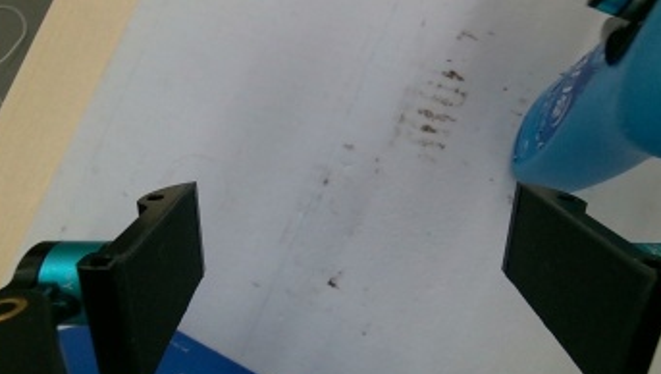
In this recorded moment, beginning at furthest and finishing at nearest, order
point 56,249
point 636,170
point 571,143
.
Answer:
point 636,170
point 571,143
point 56,249

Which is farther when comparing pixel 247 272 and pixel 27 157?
pixel 27 157

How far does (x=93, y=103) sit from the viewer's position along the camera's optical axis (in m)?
0.34

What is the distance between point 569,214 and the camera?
86 mm

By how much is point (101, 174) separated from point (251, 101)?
0.447 ft

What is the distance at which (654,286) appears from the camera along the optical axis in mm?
65

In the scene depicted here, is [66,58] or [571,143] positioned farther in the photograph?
[66,58]

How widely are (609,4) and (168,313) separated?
21.6cm

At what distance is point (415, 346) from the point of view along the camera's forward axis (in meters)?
0.30

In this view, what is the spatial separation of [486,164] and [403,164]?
60 mm

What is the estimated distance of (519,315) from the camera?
29.8 cm

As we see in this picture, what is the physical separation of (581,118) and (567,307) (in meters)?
0.15

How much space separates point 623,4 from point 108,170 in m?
0.35

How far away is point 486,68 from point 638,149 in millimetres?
161

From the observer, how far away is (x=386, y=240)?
31.0 centimetres

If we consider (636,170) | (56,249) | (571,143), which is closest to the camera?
(56,249)

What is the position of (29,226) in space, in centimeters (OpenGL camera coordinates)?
(-24.6, -3.2, -33.1)

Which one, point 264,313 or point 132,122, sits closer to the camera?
point 264,313

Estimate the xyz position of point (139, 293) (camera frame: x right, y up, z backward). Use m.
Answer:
(-0.034, -0.019, -0.073)

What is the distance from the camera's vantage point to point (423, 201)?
312 millimetres

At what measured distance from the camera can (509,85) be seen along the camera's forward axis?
12.53 inches

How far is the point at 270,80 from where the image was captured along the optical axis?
0.33m

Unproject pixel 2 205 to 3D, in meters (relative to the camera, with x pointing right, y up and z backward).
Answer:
(-0.289, -0.016, -0.357)
